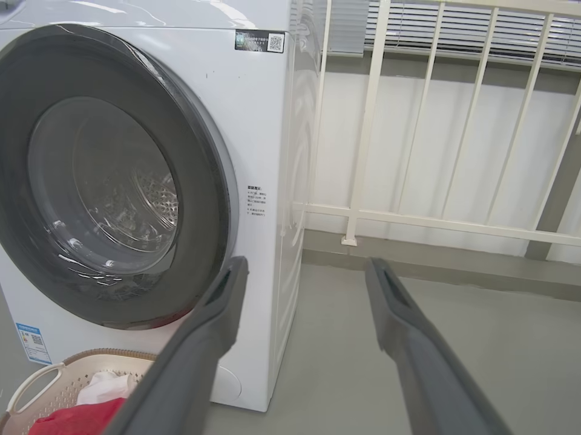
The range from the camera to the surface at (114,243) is 58.0 cm.
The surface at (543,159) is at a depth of 130.5 cm.
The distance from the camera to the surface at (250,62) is 40.8 cm.
